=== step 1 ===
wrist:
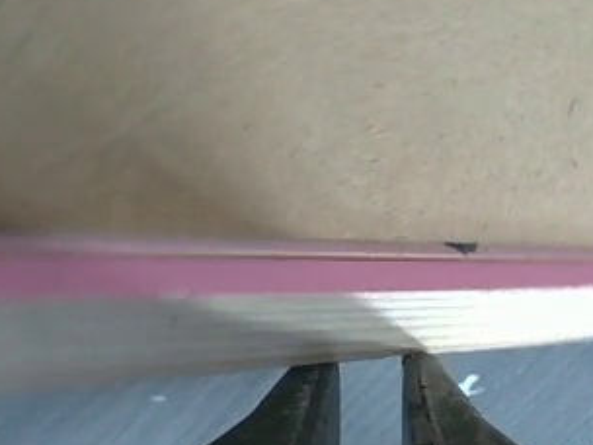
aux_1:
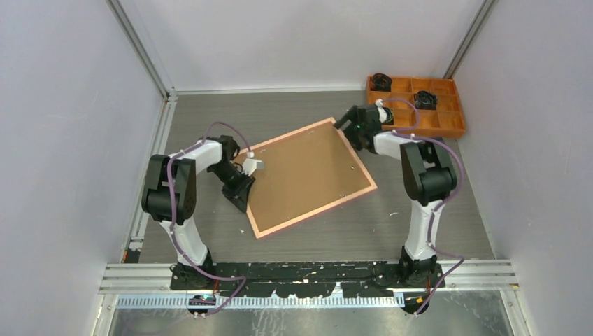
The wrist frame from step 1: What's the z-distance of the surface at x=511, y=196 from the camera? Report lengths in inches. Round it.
6 inches
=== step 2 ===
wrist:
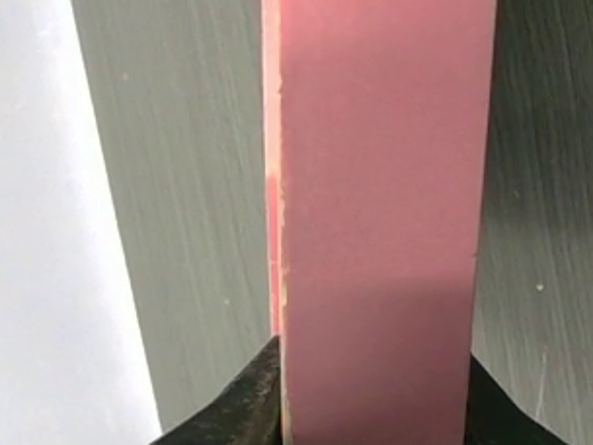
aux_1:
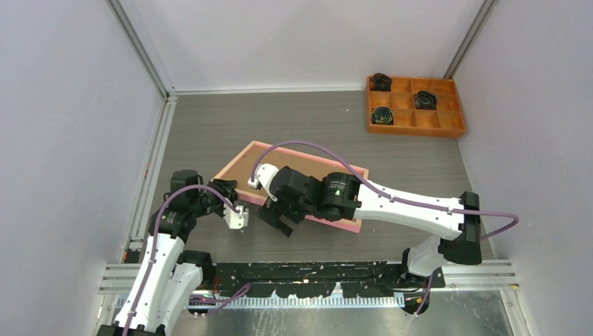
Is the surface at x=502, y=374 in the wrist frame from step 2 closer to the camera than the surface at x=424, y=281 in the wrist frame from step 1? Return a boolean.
false
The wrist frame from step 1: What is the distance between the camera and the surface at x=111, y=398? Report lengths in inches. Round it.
6 inches
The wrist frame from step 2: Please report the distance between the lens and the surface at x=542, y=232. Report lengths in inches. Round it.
12 inches
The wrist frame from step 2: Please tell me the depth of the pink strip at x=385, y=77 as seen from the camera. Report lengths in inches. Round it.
3 inches
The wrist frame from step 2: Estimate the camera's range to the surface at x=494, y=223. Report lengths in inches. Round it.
13 inches
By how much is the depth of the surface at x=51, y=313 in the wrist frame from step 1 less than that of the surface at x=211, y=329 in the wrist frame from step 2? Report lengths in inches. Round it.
17 inches
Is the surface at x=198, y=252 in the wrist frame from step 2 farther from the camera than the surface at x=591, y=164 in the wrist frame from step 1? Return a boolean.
true
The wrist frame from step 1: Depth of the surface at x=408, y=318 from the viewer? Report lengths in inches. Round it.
6 inches
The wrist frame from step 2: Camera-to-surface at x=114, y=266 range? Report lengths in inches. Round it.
27 inches
